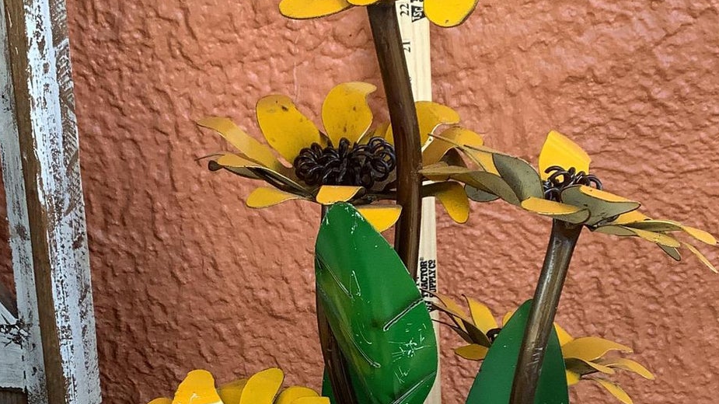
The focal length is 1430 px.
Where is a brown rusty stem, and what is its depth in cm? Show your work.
Position in the image: (399, 130)
Edge pixels: (384, 4), (417, 273)
Apparent size = sqrt((417 - 384)**2 + (273 - 4)**2) = 271 px
Real size ~ 16.5 cm
Distance from the camera = focal length * real size / apparent size = 1430 * 16.5 / 271 = 87.1 cm
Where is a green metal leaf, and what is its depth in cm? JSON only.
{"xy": [376, 327], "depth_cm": 85.0}
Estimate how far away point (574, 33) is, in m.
1.282
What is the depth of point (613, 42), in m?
1.288
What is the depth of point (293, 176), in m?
0.932
